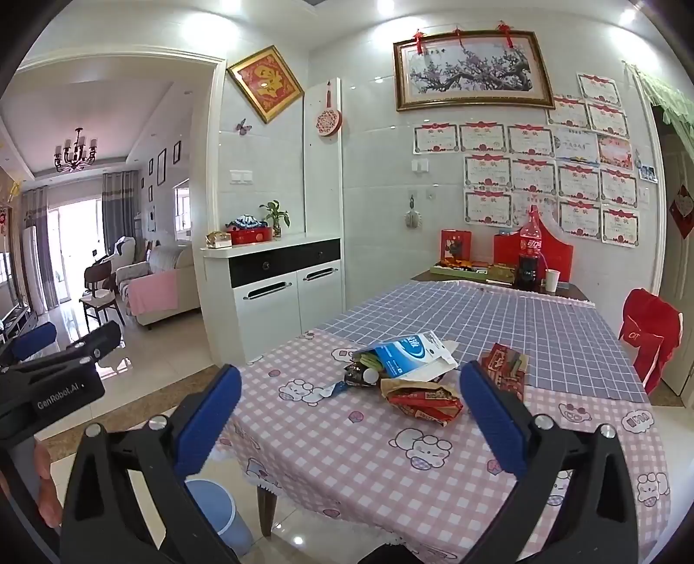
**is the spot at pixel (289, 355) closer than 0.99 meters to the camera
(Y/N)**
Y.

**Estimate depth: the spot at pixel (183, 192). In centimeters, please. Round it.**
Somewhere near 271 centimeters.

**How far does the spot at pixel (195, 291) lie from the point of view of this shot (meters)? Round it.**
Maybe 2.62 meters.

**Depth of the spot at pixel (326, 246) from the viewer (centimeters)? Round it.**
172 centimeters.

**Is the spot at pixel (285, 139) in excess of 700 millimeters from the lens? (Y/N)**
Y.

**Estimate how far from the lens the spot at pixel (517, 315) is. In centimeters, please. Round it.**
70 centimeters, roughly.

